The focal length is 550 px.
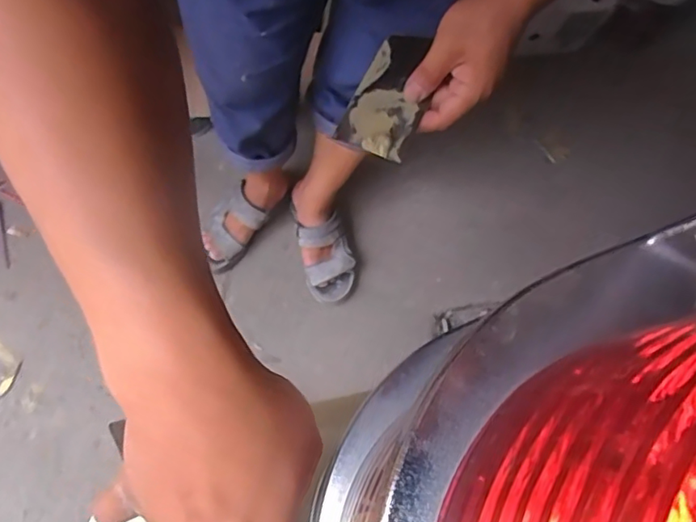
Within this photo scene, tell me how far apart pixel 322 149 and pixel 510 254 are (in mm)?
527

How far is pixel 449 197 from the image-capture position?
130.8 centimetres

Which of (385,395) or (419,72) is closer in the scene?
(385,395)

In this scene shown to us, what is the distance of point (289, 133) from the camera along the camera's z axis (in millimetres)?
914

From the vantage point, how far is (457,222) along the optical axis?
127.6 centimetres

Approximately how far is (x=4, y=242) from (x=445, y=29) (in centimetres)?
95.4

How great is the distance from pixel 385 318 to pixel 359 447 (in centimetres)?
90.3

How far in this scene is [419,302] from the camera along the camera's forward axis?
1.154 m

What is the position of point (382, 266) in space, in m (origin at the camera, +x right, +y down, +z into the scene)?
(0.074, 0.012, 1.168)

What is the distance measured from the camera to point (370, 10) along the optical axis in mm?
591

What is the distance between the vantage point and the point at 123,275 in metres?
0.204

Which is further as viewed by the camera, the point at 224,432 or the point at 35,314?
the point at 35,314

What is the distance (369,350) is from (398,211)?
34.0 cm

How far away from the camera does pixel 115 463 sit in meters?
0.971

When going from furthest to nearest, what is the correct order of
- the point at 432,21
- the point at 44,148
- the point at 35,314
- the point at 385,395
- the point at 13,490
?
the point at 35,314 → the point at 13,490 → the point at 432,21 → the point at 385,395 → the point at 44,148

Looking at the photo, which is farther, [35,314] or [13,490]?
[35,314]

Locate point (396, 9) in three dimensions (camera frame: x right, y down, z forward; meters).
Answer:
(0.051, -0.264, 0.587)

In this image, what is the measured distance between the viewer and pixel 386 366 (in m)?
1.088

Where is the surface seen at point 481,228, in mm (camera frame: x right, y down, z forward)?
(310, -75, 1283)

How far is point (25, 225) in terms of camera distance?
104.8cm

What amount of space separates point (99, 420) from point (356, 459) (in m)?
0.907

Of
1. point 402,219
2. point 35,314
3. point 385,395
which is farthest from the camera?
point 402,219

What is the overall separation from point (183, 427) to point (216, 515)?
0.043m
